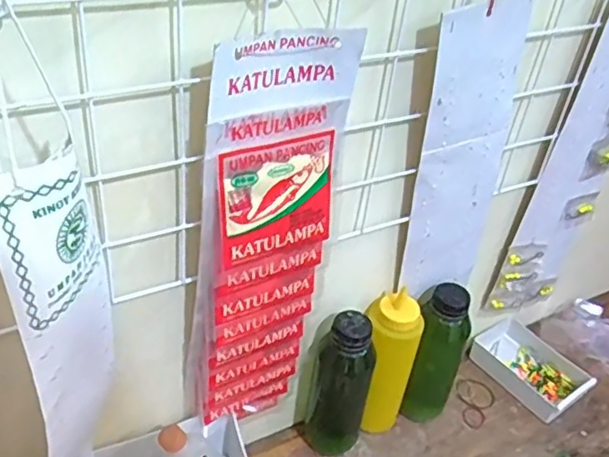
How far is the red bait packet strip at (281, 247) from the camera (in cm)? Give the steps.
Edges: (291, 30), (222, 415)
Real size ≈ 33.0 cm
Size in pixels = √((291 − 222)² + (415 − 30)²) = 391 px
Focal length ≈ 640 px
Distance = focal length × real size / size in pixels = 640 × 33.0 / 391 = 54.0 cm
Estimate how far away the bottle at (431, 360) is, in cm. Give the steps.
Edges: (450, 281), (426, 421)
Real size ≈ 16.5 cm
Size in pixels = √((450 − 426)² + (421 − 281)²) = 142 px
Distance = focal length × real size / size in pixels = 640 × 16.5 / 142 = 74.4 cm
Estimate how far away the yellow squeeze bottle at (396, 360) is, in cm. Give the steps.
Edges: (392, 292), (388, 430)
Real size ≈ 15.8 cm
Size in pixels = √((392 − 388)² + (430 − 292)²) = 138 px
Distance = focal length × real size / size in pixels = 640 × 15.8 / 138 = 73.3 cm
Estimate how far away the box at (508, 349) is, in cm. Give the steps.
Edges: (487, 328), (574, 404)
Real size ≈ 15.4 cm
Size in pixels = √((574 − 487)² + (404 − 328)²) = 116 px
Distance = focal length × real size / size in pixels = 640 × 15.4 / 116 = 85.0 cm
